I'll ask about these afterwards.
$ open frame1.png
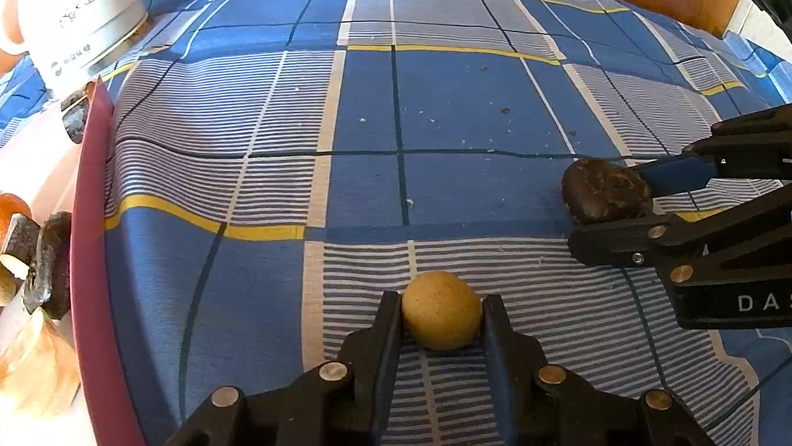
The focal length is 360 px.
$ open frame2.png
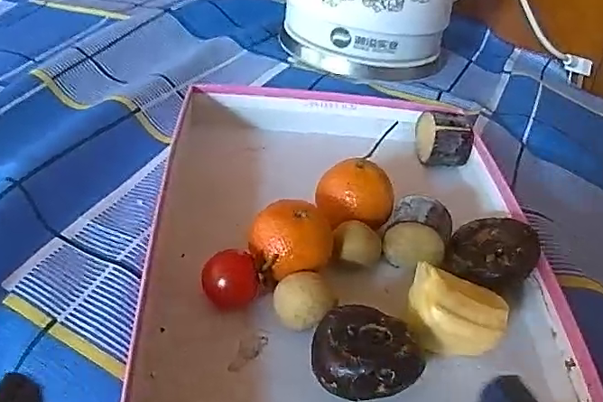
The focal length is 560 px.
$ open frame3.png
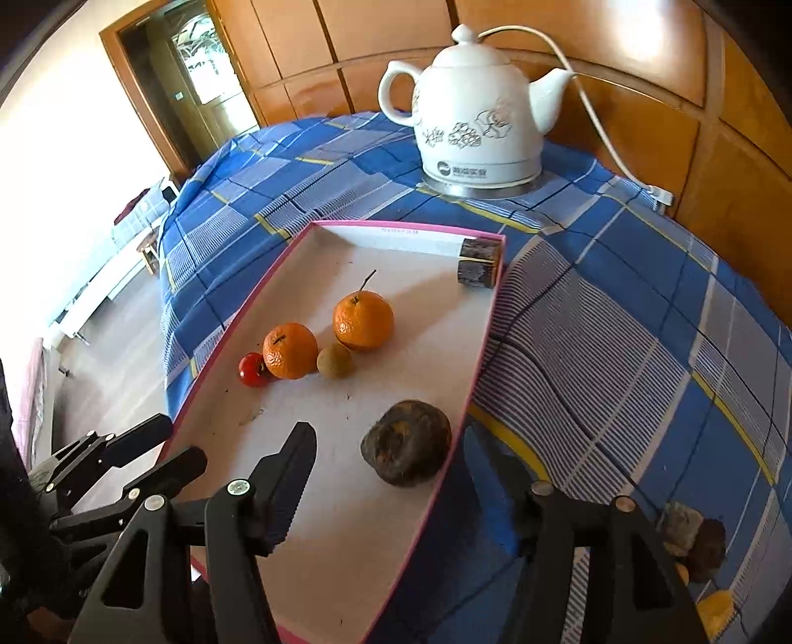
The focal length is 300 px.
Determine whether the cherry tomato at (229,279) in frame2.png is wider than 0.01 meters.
Yes
